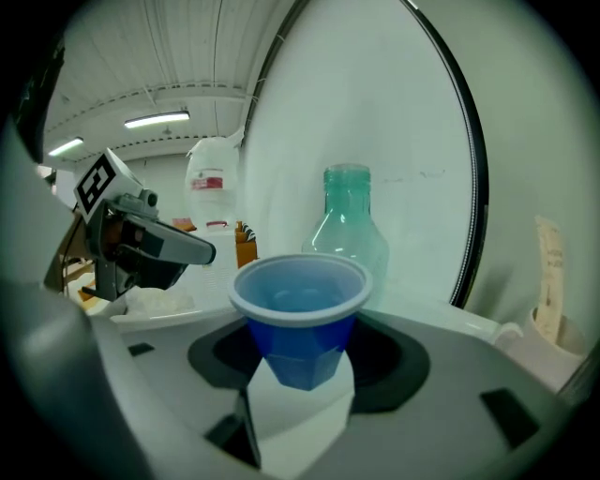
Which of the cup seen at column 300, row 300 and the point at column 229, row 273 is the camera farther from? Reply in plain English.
Between the cup seen at column 300, row 300 and the point at column 229, row 273, the object deeper in the scene is the point at column 229, row 273.
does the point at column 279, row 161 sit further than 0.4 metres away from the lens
yes
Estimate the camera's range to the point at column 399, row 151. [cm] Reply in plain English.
The distance from the camera to the point at column 399, row 151 is 20.6 centimetres.
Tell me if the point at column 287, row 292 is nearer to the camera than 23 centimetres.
yes
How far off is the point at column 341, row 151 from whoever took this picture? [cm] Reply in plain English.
The point at column 341, row 151 is at a depth of 33.9 centimetres.
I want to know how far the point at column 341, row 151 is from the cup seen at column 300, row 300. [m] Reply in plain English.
Measured point to point, the point at column 341, row 151 and the cup seen at column 300, row 300 are 0.377 metres apart.
